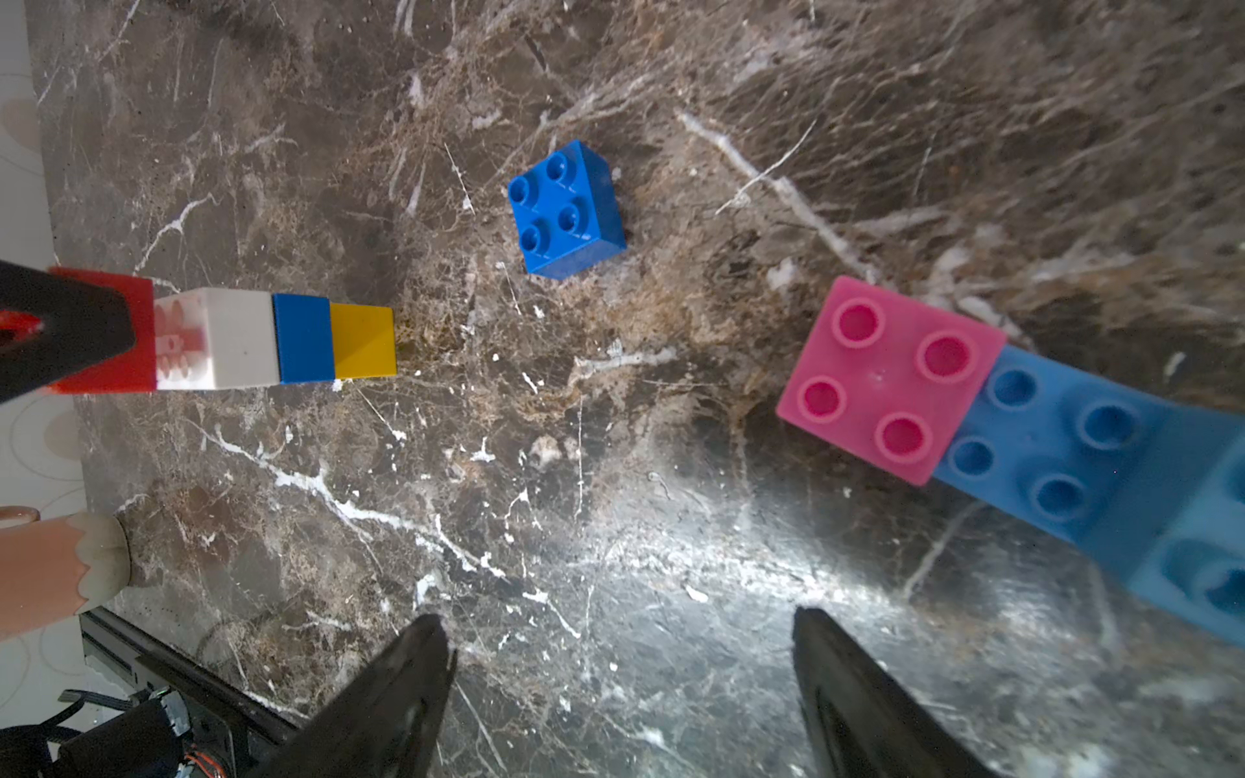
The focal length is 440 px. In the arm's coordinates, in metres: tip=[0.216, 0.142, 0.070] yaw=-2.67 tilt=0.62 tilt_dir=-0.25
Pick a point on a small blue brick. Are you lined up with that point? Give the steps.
Small blue brick: at (300, 314)
Going straight down, the gripper lands at: (709, 532)
Offset right in the image ~ -0.148 m
Offset up in the image ~ 0.070 m
Image right, in the arm's axes = (cos(yaw), sin(yaw)) = (cos(-2.67), sin(-2.67)) = (-0.891, -0.454)
Image up, in the arm's axes = (-sin(yaw), cos(yaw)) = (0.454, -0.891)
Move = offset right * image right + offset up * image up = -0.148 * (-0.891, -0.454) + 0.070 * (0.454, -0.891) = (0.164, 0.005) m
New position = tip + move = (0.216, 0.142) + (0.164, 0.005) = (0.380, 0.147) m
Length of the move = sqrt(0.164**2 + 0.005**2) = 0.164 m
Lined up (within 0.02 m)? 0.164 >= 0.02, so no
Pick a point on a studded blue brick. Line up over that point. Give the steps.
Studded blue brick: at (564, 203)
Going straight down, the gripper lands at: (709, 532)
Offset right in the image ~ -0.041 m
Offset up in the image ~ 0.102 m
Image right, in the arm's axes = (cos(yaw), sin(yaw)) = (cos(-2.67), sin(-2.67)) = (-0.891, -0.454)
Image up, in the arm's axes = (-sin(yaw), cos(yaw)) = (0.454, -0.891)
Move = offset right * image right + offset up * image up = -0.041 * (-0.891, -0.454) + 0.102 * (0.454, -0.891) = (0.083, -0.072) m
New position = tip + move = (0.216, 0.142) + (0.083, -0.072) = (0.299, 0.070) m
Length of the move = sqrt(0.083**2 + (-0.072)**2) = 0.110 m
Lined up before moving (within 0.02 m)? 0.110 >= 0.02, so no
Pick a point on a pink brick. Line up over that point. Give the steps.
Pink brick: at (897, 360)
Going straight down, the gripper lands at: (709, 532)
Offset right in the image ~ 0.050 m
Offset up in the image ~ 0.056 m
Image right, in the arm's axes = (cos(yaw), sin(yaw)) = (cos(-2.67), sin(-2.67)) = (-0.891, -0.454)
Image up, in the arm's axes = (-sin(yaw), cos(yaw)) = (0.454, -0.891)
Move = offset right * image right + offset up * image up = 0.050 * (-0.891, -0.454) + 0.056 * (0.454, -0.891) = (-0.019, -0.073) m
New position = tip + move = (0.216, 0.142) + (-0.019, -0.073) = (0.197, 0.069) m
Length of the move = sqrt((-0.019)**2 + (-0.073)**2) = 0.075 m
Lined up before moving (within 0.02 m)? 0.075 >= 0.02, so no
